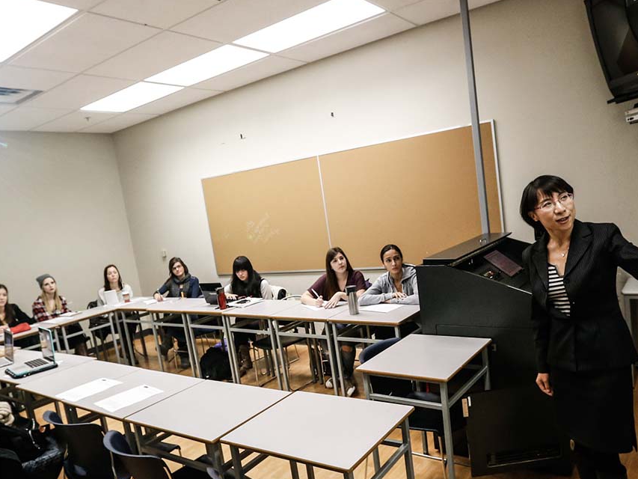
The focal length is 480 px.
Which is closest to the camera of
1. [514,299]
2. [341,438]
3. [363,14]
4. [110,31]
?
[341,438]

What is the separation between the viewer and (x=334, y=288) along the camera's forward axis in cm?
434

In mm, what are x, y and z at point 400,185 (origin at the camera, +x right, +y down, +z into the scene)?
(769, -506, 4716)

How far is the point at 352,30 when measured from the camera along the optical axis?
13.9 feet

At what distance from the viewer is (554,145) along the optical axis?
4.03m

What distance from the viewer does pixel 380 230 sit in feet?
16.1

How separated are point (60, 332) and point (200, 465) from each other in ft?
13.8

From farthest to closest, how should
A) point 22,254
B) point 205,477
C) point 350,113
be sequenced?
point 22,254, point 350,113, point 205,477

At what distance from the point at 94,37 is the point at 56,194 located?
3579 mm

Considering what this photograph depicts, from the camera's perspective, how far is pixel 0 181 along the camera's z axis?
576cm

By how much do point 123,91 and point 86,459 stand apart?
390 cm

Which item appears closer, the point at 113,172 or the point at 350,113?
the point at 350,113

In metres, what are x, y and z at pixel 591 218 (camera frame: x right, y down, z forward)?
(2.14, -0.16, 3.98)

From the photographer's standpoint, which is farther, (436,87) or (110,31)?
(436,87)

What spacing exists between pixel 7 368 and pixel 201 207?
10.7 feet

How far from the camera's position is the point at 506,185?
4274 millimetres

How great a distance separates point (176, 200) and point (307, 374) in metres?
3.19

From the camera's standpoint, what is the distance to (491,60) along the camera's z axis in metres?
4.18

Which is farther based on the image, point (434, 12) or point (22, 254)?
point (22, 254)

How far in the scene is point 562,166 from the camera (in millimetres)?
4026

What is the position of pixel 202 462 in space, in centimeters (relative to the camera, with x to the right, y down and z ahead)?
(-53, 102, 214)

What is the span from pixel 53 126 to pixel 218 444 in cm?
543

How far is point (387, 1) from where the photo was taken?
3.72 m
